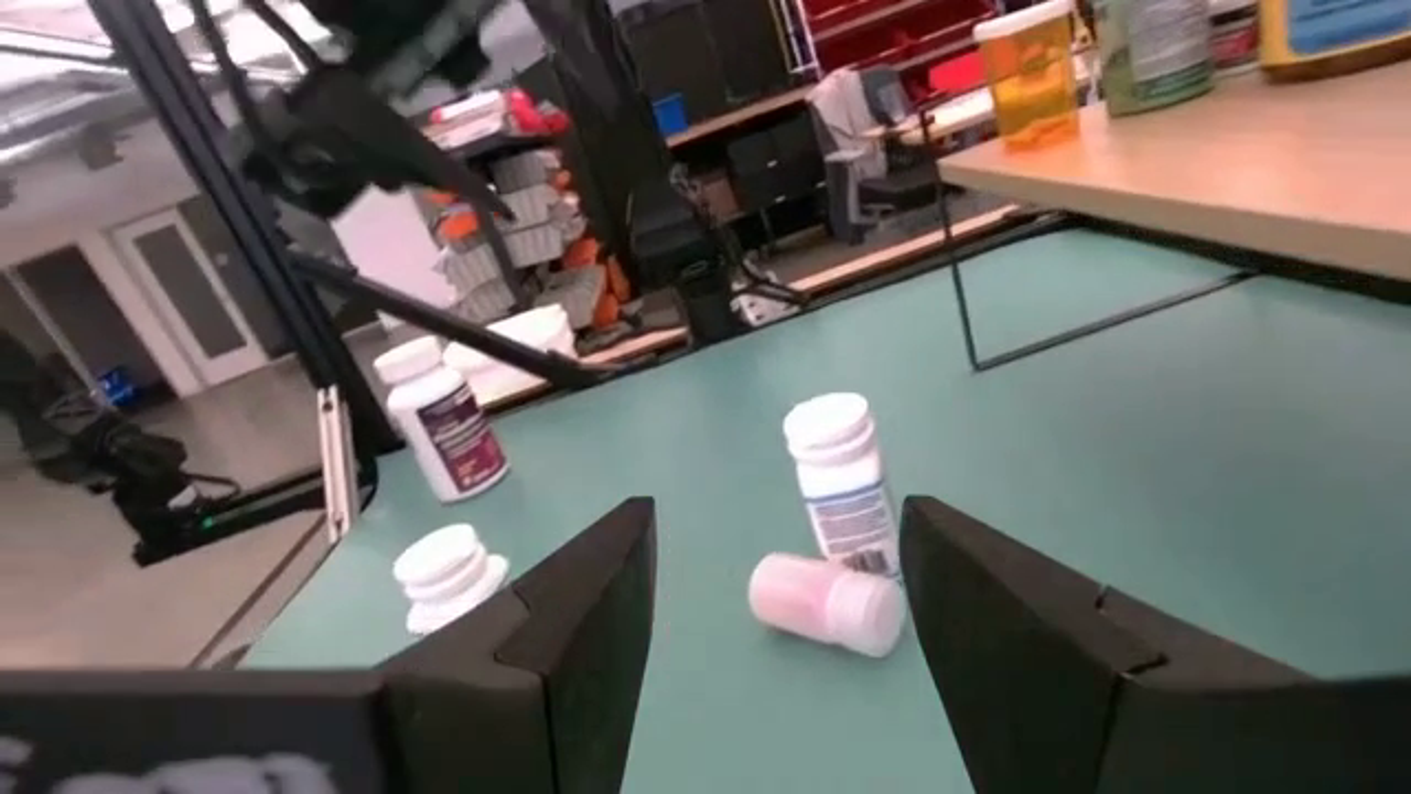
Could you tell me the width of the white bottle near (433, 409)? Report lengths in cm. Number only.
6.2
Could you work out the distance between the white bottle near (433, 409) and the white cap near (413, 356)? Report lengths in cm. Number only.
4.3
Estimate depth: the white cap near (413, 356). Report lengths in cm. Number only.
54.9
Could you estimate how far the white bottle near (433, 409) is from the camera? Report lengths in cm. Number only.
55.2
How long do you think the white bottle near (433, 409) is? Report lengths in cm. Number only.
13.0
